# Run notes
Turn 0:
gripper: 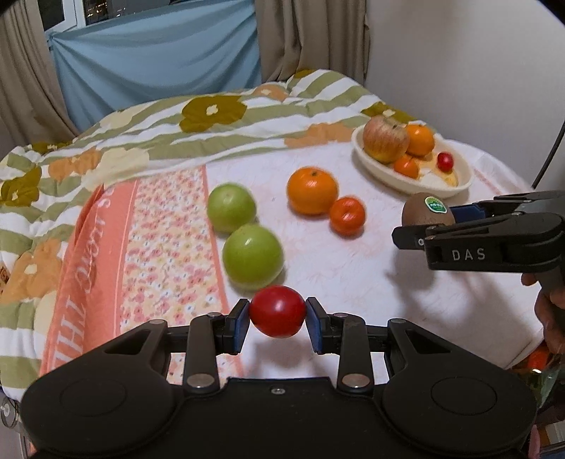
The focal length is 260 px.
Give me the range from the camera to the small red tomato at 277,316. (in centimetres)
around 13.5 centimeters
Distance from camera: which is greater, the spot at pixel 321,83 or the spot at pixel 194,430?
the spot at pixel 321,83
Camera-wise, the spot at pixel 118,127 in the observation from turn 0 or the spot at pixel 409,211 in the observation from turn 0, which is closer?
the spot at pixel 409,211 in the observation from turn 0
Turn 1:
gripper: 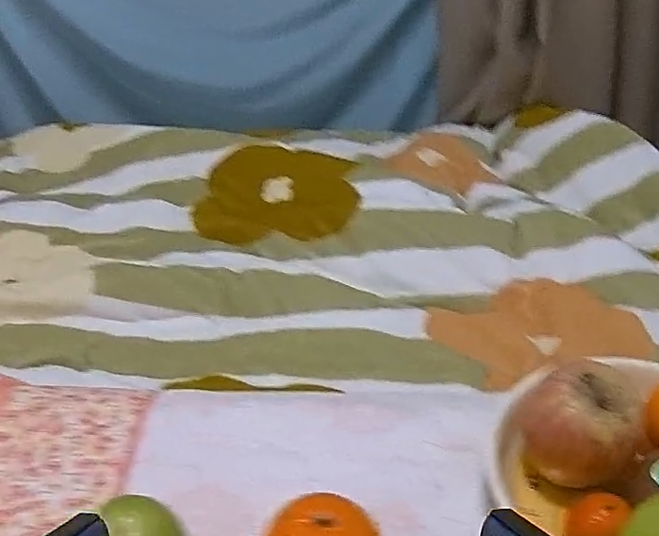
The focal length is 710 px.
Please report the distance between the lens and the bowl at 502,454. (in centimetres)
around 37.4 centimeters
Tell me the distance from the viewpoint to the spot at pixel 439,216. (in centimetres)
around 97.1 centimeters
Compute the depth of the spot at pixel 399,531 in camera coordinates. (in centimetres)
around 35.8 centimeters
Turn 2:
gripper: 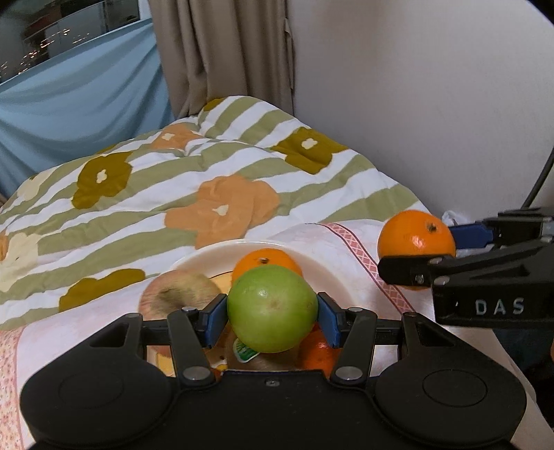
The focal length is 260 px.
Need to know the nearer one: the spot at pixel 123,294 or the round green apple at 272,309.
the round green apple at 272,309
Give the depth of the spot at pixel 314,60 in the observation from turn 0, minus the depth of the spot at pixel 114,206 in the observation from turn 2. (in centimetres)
47.2 centimeters
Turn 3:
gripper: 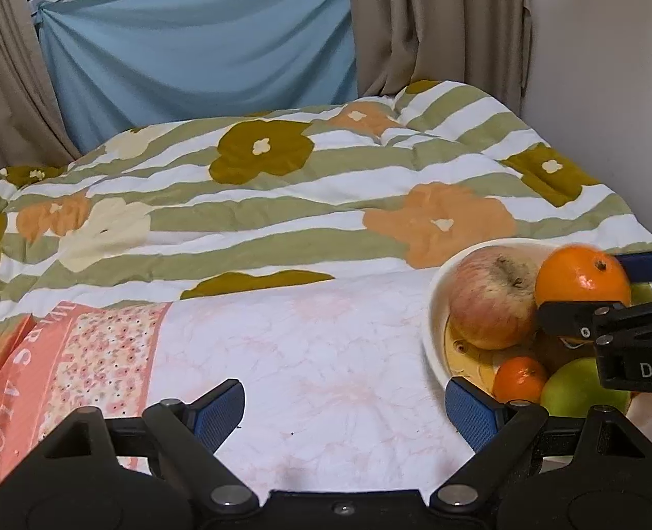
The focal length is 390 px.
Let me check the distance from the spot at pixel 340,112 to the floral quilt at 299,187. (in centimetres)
around 43.3 centimeters
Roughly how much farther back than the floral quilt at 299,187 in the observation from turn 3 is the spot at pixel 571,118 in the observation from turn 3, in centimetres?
around 22.2 centimeters
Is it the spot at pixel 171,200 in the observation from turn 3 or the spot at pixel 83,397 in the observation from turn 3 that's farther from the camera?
the spot at pixel 171,200 in the observation from turn 3
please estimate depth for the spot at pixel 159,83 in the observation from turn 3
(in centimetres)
around 123.1 centimeters
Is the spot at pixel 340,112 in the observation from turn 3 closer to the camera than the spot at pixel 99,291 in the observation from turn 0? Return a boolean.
false
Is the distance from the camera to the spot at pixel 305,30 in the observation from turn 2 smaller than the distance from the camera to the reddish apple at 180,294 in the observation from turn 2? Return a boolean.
false
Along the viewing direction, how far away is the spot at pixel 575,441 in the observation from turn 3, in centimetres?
around 7.8 centimeters
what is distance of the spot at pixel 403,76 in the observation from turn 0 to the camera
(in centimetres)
around 103.3 centimeters
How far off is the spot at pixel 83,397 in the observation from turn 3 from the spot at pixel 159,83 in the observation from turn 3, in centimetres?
around 132.5 centimeters
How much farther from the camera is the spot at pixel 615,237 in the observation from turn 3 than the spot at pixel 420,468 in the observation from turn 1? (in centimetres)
15.8 centimeters
